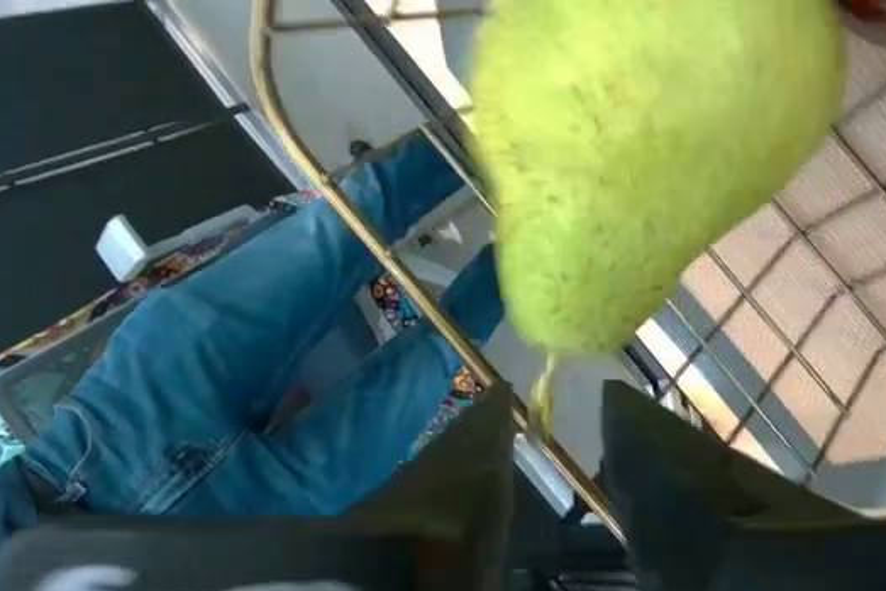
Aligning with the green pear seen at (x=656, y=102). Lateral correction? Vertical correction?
right by 1.3 centimeters, then up by 5.6 centimeters
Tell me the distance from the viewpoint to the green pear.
8.4 centimeters
